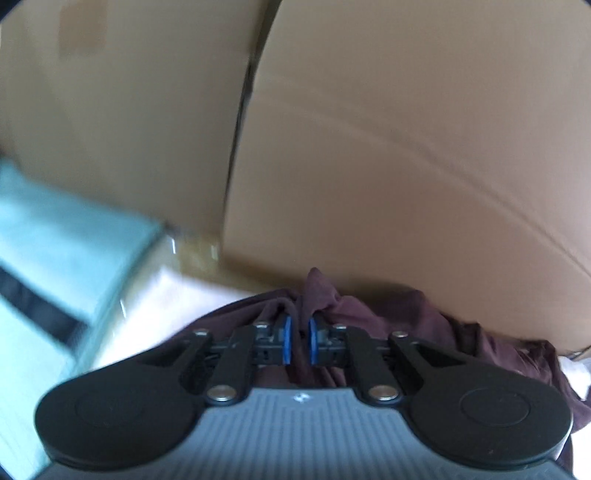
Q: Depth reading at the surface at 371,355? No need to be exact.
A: Roughly 8 centimetres.
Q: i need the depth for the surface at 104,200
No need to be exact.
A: Roughly 25 centimetres.
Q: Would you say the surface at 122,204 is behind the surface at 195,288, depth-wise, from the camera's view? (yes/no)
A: Yes.
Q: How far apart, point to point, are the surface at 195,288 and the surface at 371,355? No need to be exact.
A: Roughly 17 centimetres.
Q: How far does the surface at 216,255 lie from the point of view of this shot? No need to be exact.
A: Roughly 24 centimetres.
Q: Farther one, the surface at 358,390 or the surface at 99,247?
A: The surface at 99,247.
